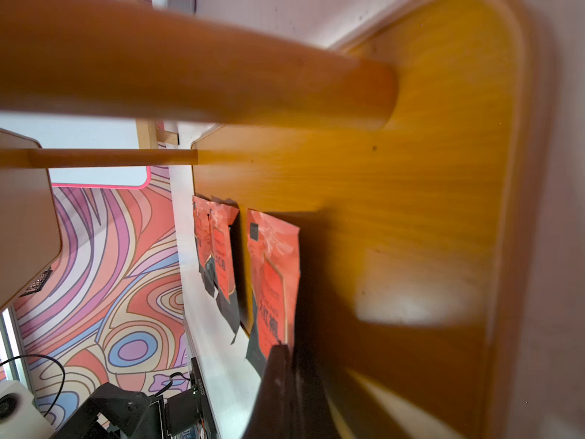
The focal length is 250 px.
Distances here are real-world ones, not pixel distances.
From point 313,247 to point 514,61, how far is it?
7.1cm

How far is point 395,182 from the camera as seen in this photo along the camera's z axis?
0.059 m

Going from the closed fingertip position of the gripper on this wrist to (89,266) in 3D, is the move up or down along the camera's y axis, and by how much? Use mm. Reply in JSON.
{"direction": "down", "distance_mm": 64}

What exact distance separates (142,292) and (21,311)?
0.248 m

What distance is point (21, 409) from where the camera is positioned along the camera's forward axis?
24.5cm

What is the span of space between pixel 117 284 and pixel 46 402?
0.320 meters

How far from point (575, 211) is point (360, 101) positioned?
0.040 metres

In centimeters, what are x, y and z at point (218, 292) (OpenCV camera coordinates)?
(-6.4, 5.9, 21.4)

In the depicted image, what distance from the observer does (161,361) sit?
767 mm

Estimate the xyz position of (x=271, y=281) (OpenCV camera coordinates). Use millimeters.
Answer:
(-10, 27, 114)

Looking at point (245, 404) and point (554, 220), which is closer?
point (554, 220)

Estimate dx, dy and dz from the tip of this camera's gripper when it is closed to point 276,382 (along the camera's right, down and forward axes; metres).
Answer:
(-0.007, -0.006, -0.023)

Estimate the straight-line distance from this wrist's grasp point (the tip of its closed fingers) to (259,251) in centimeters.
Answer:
5.0

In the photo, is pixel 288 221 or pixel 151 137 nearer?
pixel 288 221

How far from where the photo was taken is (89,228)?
636 millimetres

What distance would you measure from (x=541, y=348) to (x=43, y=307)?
89.5 cm

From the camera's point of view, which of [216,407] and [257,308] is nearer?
[257,308]

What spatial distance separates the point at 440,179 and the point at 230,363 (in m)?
0.286

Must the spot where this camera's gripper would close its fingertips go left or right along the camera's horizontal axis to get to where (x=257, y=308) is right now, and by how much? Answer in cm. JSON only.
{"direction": "left", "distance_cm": 2.1}

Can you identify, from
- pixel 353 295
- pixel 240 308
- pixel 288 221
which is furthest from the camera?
pixel 240 308

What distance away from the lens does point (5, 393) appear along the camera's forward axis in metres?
0.237

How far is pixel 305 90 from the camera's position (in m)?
0.047

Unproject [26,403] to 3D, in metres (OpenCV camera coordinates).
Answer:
(-0.268, 0.173, 0.250)

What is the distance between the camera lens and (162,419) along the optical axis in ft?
1.547

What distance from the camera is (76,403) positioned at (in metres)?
0.681

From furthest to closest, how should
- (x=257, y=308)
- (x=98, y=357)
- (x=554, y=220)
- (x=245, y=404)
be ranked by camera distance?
(x=98, y=357) → (x=245, y=404) → (x=257, y=308) → (x=554, y=220)

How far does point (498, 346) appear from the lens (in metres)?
0.047
